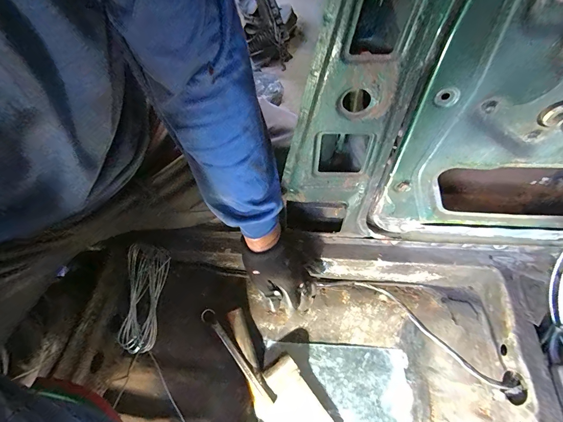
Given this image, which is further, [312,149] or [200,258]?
[200,258]

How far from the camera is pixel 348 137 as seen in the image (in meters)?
0.442

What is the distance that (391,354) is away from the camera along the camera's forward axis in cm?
59.7

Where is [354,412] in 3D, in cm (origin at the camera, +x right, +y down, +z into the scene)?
(13.3, 36.8, 56.2)

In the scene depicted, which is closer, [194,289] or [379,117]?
[379,117]

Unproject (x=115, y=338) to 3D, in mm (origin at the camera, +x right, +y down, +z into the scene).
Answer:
(-301, 231, 557)

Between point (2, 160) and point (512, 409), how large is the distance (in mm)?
735

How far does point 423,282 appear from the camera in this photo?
620 mm

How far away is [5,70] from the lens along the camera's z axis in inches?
7.67

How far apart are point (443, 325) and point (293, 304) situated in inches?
12.19

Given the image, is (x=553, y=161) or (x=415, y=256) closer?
(x=553, y=161)

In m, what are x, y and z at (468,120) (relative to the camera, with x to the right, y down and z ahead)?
(0.202, -0.098, 0.333)

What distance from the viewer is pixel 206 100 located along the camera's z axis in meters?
0.341

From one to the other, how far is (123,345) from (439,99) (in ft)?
2.040

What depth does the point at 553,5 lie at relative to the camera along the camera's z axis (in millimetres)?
246

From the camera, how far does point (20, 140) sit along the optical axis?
0.227m

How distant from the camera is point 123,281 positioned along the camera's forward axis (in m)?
0.590

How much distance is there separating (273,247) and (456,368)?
16.17 inches

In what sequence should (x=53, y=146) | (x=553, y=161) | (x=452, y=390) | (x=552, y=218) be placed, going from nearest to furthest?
(x=53, y=146), (x=553, y=161), (x=552, y=218), (x=452, y=390)

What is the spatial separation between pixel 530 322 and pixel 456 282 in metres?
0.126

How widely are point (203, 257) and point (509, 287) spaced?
567 millimetres

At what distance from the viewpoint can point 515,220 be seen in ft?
1.626

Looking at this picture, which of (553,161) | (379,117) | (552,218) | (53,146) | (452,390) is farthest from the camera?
(452,390)
